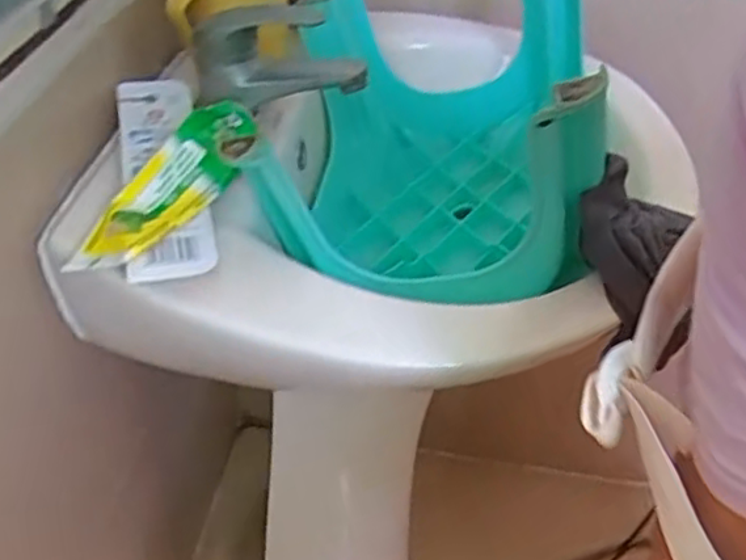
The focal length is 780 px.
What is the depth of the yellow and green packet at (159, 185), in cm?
54.3
